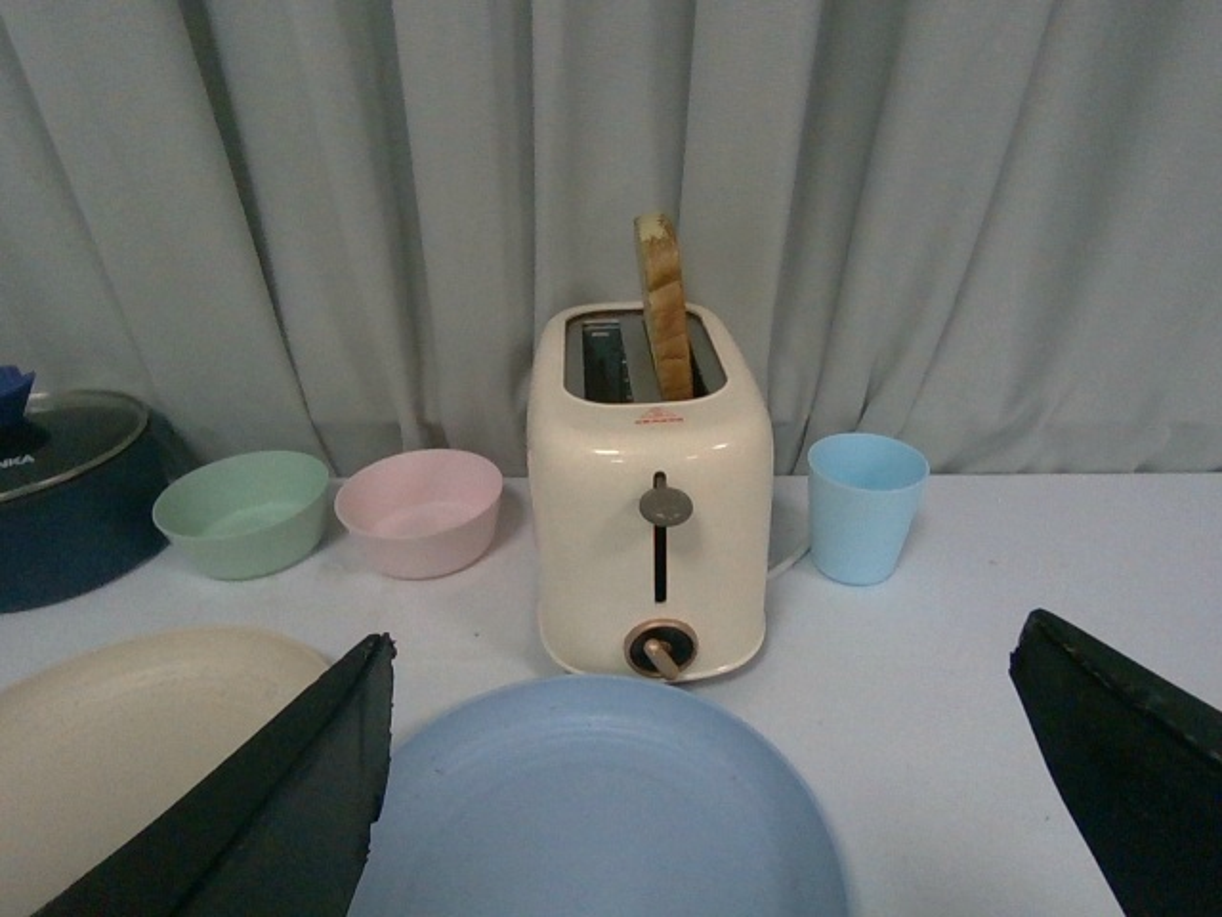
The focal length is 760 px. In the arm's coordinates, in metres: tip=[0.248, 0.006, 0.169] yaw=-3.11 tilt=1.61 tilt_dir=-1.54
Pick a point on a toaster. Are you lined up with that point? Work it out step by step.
Toaster: at (652, 518)
Going straight down, the gripper lands: below the image
Gap right in the image ≈ 0.007 m
Gap up in the image ≈ 0.217 m
Image right, in the arm's axes = (cos(yaw), sin(yaw)) = (cos(-3.11), sin(-3.11)) = (-1.000, -0.032)
Image up, in the arm's axes = (-sin(yaw), cos(yaw)) = (0.032, -1.000)
Move = gap right × image right + gap up × image up = 0.007 × (-1.000, -0.032) + 0.217 × (0.032, -1.000) = (0.000, -0.217) m
Goal = tip + move = (0.248, 0.006) + (0.000, -0.217) = (0.248, -0.211) m
Distance to move = √(0.000² + (-0.217)²) = 0.217 m
Lined up (within 0.02 m)? 0.217 ≥ 0.02, so no
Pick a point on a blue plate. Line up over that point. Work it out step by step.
Blue plate: at (602, 801)
Going straight down, the gripper lands: below the image
Gap right in the image ≈ -0.020 m
Gap up in the image ≈ 0.171 m
Image right, in the arm's axes = (cos(yaw), sin(yaw)) = (cos(-3.11), sin(-3.11)) = (-1.000, -0.032)
Image up, in the arm's axes = (-sin(yaw), cos(yaw)) = (0.032, -1.000)
Move = gap right × image right + gap up × image up = -0.020 × (-1.000, -0.032) + 0.171 × (0.032, -1.000) = (0.025, -0.170) m
Goal = tip + move = (0.248, 0.006) + (0.025, -0.170) = (0.273, -0.164) m
Distance to move = √(0.025² + (-0.170)²) = 0.172 m
Lined up before the move (within 0.02 m)? 0.172 ≥ 0.02, so no
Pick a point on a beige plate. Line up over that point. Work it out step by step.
Beige plate: at (136, 736)
Going straight down, the gripper lands: below the image
Gap right in the image ≈ -0.269 m
Gap up in the image ≈ 0.212 m
Image right, in the arm's axes = (cos(yaw), sin(yaw)) = (cos(-3.11), sin(-3.11)) = (-1.000, -0.032)
Image up, in the arm's axes = (-sin(yaw), cos(yaw)) = (0.032, -1.000)
Move = gap right × image right + gap up × image up = -0.269 × (-1.000, -0.032) + 0.212 × (0.032, -1.000) = (0.276, -0.203) m
Goal = tip + move = (0.248, 0.006) + (0.276, -0.203) = (0.524, -0.197) m
Distance to move = √(0.276² + (-0.203)²) = 0.343 m
Lined up before the move (within 0.02 m)? 0.343 ≥ 0.02, so no
